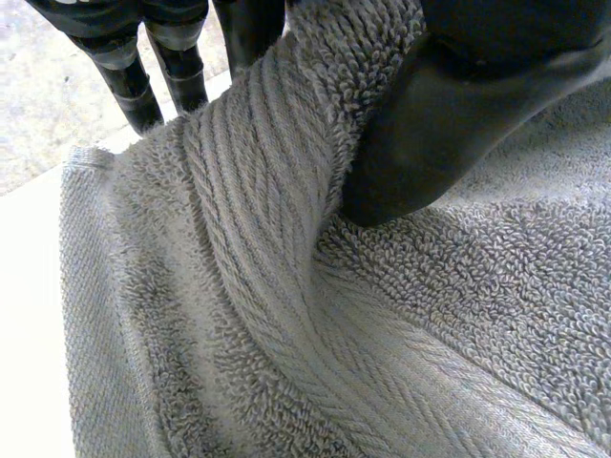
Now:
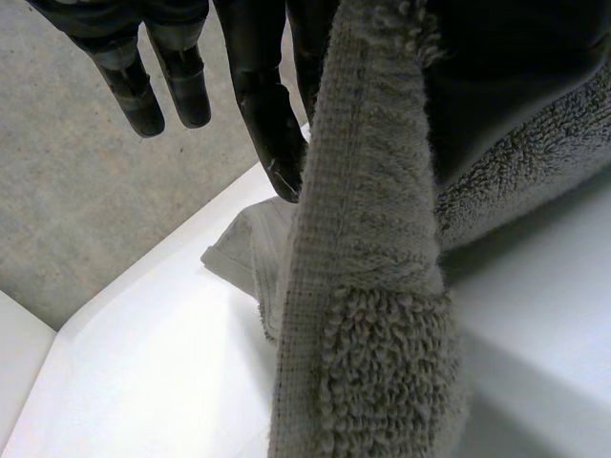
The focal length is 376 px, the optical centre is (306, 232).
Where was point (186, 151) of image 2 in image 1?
[73, 82]
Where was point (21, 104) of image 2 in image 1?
out of view
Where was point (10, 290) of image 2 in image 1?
out of view
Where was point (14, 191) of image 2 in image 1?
out of view
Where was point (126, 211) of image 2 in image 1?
out of view
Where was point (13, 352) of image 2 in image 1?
out of view
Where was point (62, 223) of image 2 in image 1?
out of view
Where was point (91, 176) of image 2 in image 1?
out of view
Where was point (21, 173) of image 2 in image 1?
out of view
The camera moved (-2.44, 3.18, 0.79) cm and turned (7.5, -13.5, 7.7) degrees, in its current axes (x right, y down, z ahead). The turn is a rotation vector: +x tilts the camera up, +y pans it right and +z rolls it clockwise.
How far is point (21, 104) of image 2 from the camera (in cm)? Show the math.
Same point in image 1: out of view, so can't triangulate
Depth ≈ 55.1 cm
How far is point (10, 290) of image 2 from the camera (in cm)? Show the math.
Same point in image 1: out of view, so can't triangulate
Depth ≈ 59.7 cm
